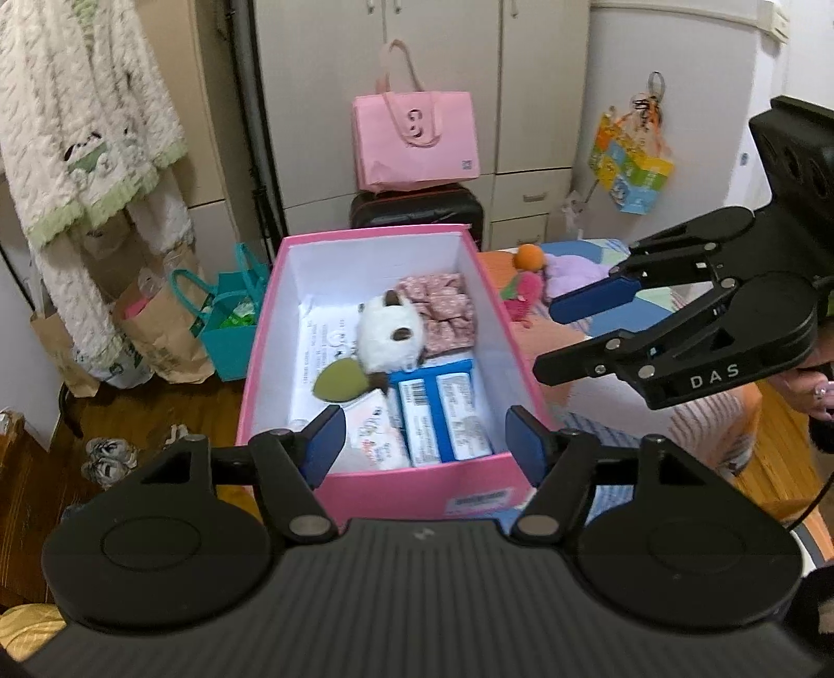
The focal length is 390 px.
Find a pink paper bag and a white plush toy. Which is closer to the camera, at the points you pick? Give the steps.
Pink paper bag: pixel (412, 140), depth ≈ 93.3 cm
White plush toy: pixel (389, 335), depth ≈ 36.4 cm
Comparison: 36.4 < 93.3
Closer: white plush toy
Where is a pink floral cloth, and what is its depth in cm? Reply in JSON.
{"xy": [438, 298], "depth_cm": 41.6}
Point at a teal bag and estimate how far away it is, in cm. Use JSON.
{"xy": [227, 344], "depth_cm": 91.0}
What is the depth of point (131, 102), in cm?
63.4
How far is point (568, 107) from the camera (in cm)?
111.5
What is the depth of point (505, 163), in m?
1.195
